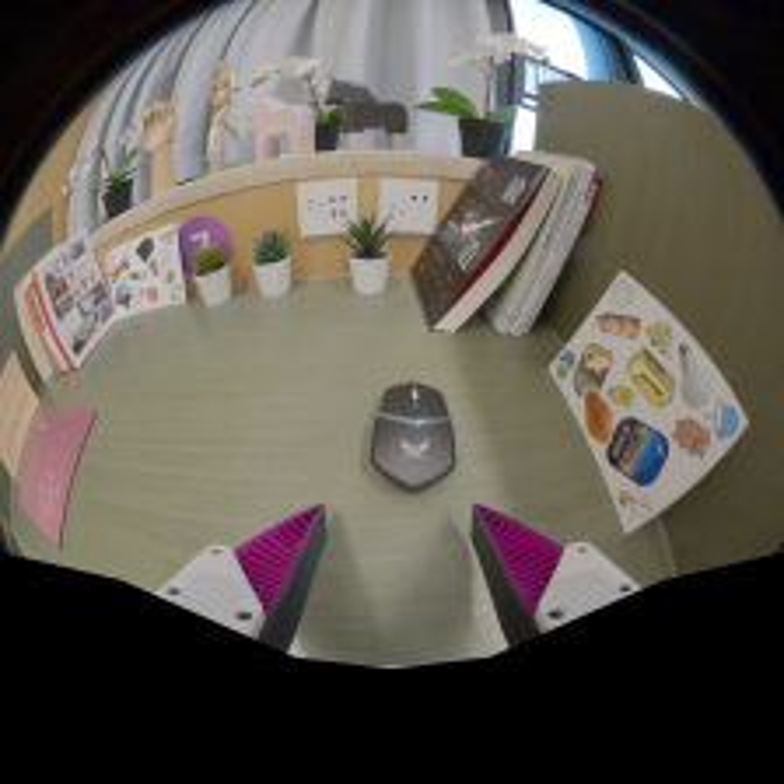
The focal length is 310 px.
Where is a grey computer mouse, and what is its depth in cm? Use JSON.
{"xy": [411, 435], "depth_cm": 22.4}
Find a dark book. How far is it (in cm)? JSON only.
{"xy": [488, 229], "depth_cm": 30.5}
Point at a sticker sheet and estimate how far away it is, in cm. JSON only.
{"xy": [652, 397], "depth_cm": 19.2}
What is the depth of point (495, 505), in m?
0.212
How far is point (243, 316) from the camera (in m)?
0.390
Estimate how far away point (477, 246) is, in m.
0.317
